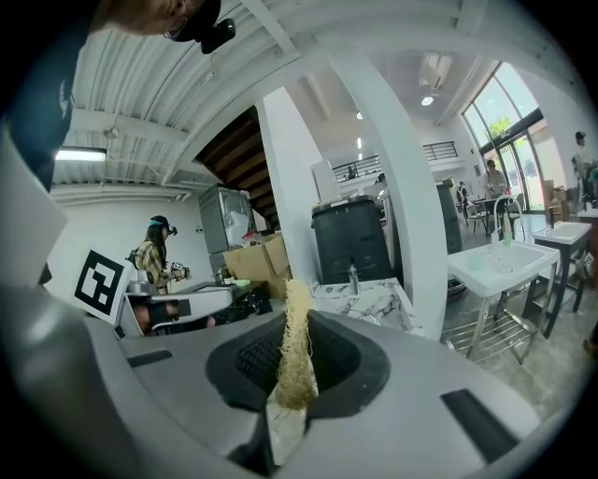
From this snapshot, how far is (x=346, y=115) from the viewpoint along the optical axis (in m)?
3.904

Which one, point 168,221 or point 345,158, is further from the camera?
point 345,158

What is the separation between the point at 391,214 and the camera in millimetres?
1137

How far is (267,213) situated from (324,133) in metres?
3.739

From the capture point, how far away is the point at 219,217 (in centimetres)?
153.3

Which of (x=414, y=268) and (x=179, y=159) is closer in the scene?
(x=414, y=268)

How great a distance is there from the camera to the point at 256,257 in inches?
40.12

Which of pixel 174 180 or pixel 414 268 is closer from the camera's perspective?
pixel 414 268

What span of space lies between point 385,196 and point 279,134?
1.229 meters

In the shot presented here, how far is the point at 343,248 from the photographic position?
105.8cm

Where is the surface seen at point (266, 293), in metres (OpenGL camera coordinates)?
(-0.259, -0.403, -1.033)

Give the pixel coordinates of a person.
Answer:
(152, 253)

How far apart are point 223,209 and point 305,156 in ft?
4.537

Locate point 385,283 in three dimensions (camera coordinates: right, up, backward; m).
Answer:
(0.447, -0.223, -0.668)

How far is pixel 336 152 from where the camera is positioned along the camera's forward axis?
4668mm

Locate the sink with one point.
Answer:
(497, 261)

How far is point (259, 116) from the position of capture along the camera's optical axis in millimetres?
1122

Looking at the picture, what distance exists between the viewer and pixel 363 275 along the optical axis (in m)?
1.017

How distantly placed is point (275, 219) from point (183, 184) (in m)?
1.955
